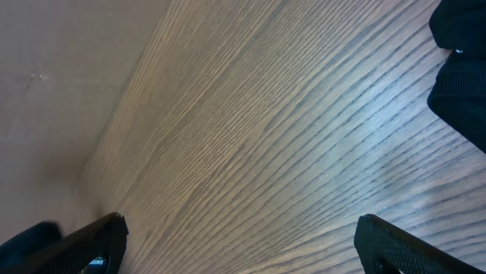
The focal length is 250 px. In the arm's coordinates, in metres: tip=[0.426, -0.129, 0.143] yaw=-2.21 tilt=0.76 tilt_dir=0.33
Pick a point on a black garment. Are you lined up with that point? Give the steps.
Black garment: pixel (456, 102)
Spot straight below the gripper: (348, 172)
Gap right in the picture ≈ 0.070 m
Gap up in the picture ≈ 0.056 m
Picture right, in the arm's axes = (cos(yaw), sin(yaw)) = (cos(-2.21), sin(-2.21)) = (-0.597, -0.803)
Picture up, in the arm's axes = (-sin(yaw), cos(yaw)) = (0.803, -0.597)
Move = gap right × picture right + gap up × picture up = 0.070 × (-0.597, -0.803) + 0.056 × (0.803, -0.597) = (0.003, -0.090) m
Target = tip + move = (0.426, -0.129) + (0.003, -0.090) = (0.429, -0.219) m
Length of the move = √(0.003² + (-0.090)²) = 0.090 m
Lined up (within 0.02 m)? 0.090 ≥ 0.02, so no
